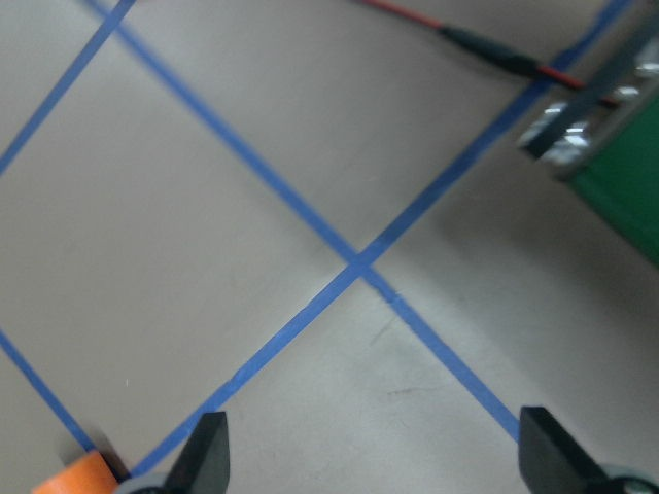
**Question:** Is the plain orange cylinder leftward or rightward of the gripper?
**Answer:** Left, I think.

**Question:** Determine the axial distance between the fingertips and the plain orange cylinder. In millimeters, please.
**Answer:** Roughly 165 mm.

